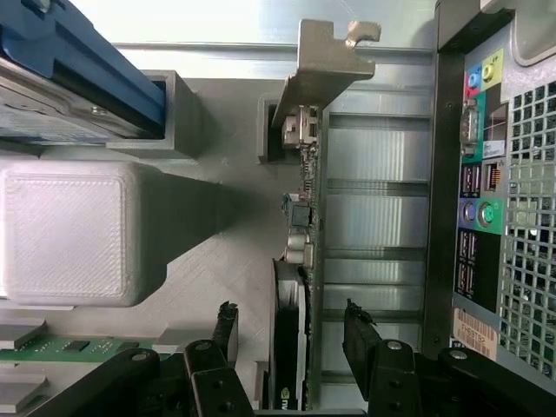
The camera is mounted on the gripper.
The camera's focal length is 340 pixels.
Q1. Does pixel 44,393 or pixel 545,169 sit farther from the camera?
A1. Pixel 44,393.

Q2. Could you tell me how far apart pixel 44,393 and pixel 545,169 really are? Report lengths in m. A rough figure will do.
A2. About 0.29 m.

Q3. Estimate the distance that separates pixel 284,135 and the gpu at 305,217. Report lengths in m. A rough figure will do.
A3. About 0.04 m.

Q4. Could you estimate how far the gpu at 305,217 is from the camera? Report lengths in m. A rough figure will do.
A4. About 0.13 m.

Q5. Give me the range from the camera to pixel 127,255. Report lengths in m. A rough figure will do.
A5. About 0.06 m.

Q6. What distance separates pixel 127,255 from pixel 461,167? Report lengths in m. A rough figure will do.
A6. About 0.18 m.

